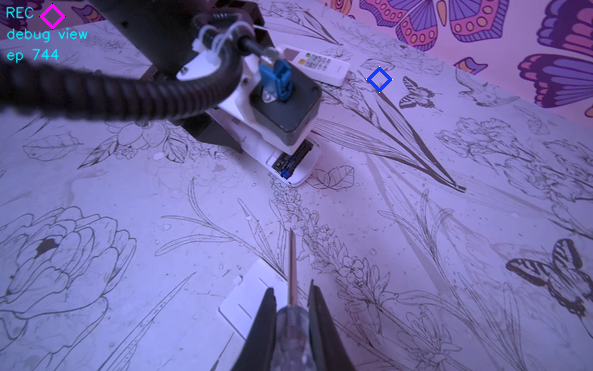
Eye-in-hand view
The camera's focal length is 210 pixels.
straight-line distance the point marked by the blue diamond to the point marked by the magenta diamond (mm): 646
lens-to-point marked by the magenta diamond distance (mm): 414
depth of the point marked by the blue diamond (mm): 365
